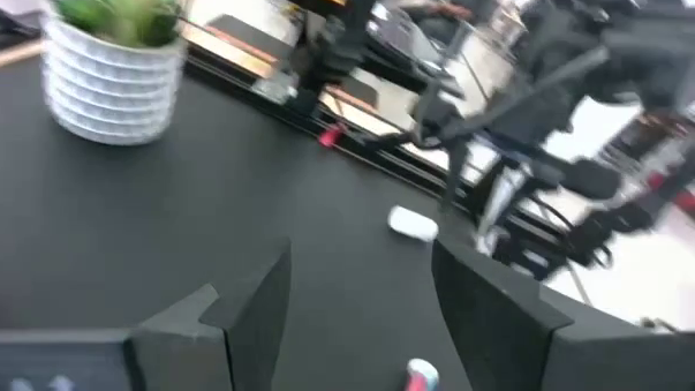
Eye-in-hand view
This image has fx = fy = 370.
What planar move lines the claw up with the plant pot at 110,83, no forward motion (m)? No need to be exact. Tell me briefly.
0.23 meters left and 0.03 meters up.
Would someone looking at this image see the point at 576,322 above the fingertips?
No.
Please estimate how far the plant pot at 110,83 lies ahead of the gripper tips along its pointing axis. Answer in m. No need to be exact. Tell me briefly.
0.29 meters along the approach axis.
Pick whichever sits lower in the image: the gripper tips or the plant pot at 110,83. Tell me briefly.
The gripper tips are lower in the image.
